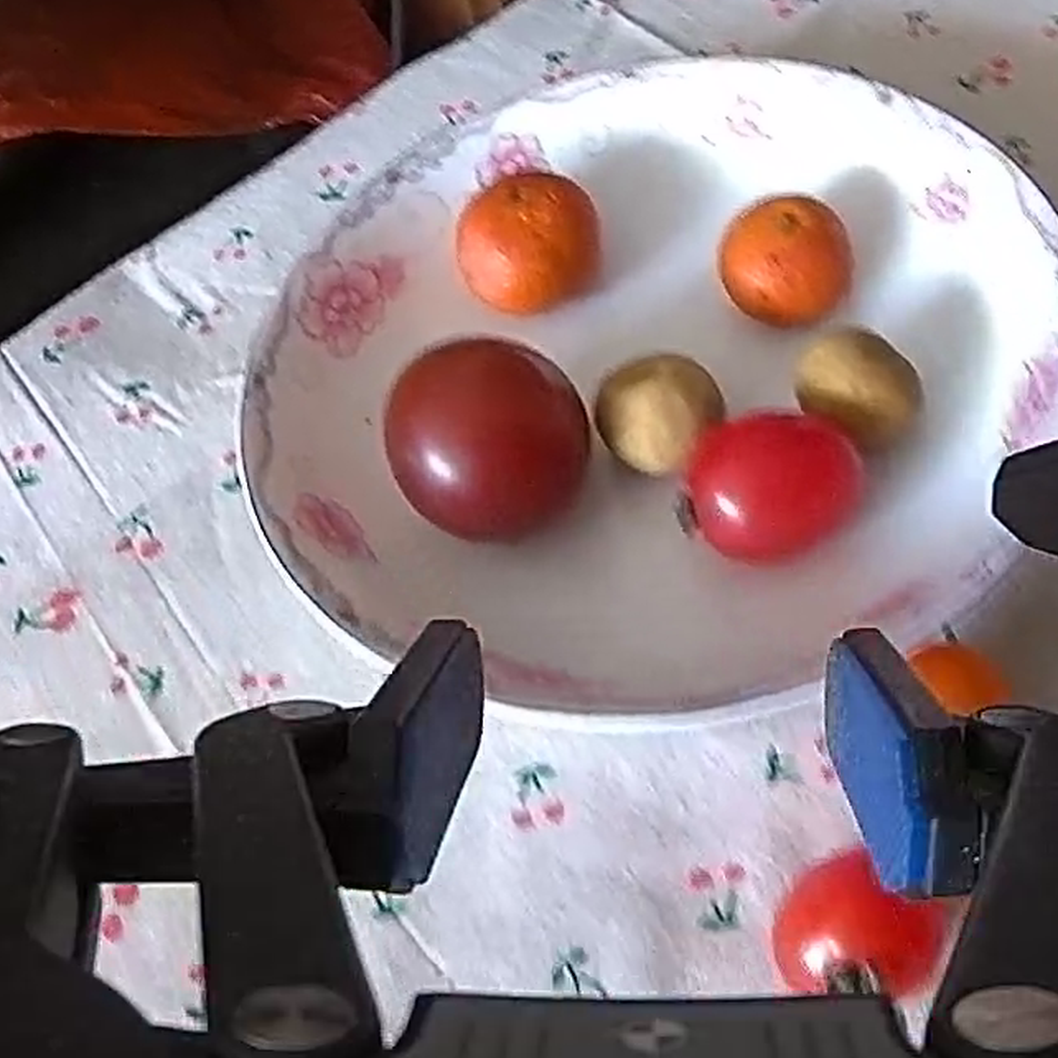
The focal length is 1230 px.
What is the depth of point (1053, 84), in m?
0.33
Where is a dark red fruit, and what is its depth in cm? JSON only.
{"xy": [482, 417], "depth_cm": 23.0}
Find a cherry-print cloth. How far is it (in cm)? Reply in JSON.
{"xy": [43, 544], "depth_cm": 26.7}
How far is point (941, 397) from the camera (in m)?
0.25
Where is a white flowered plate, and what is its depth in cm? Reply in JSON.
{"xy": [602, 618], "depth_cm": 23.2}
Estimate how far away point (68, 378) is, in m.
0.30
